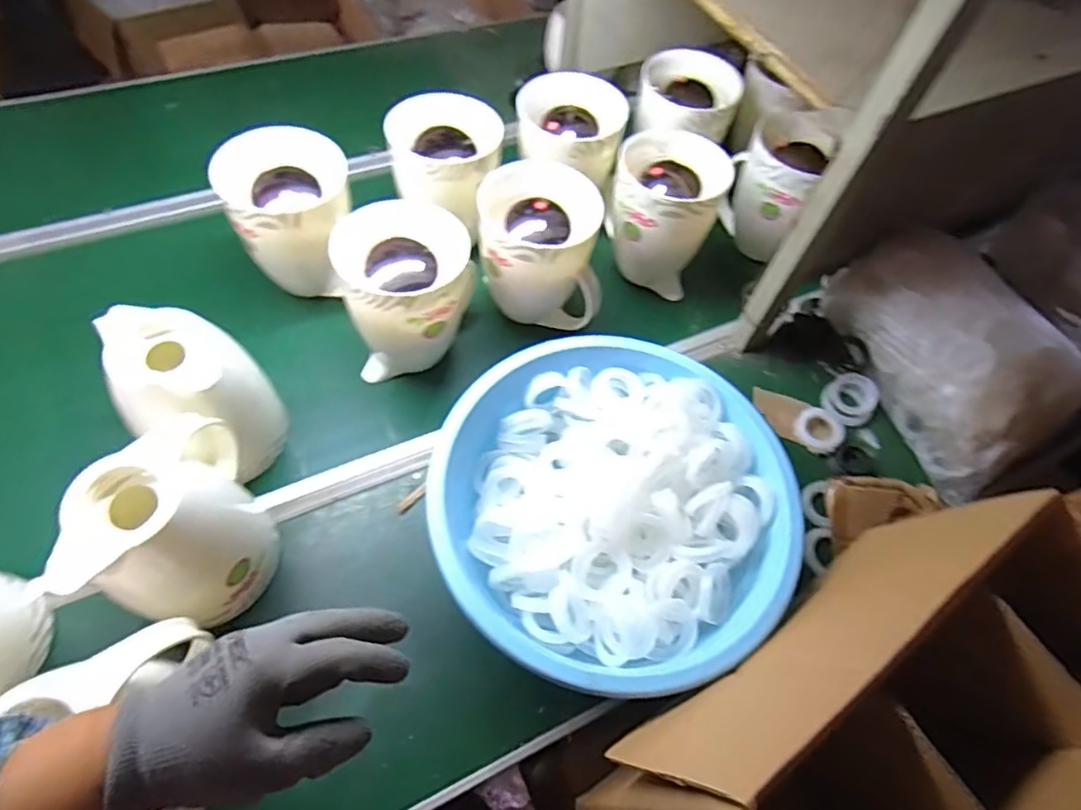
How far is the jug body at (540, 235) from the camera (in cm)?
80.6
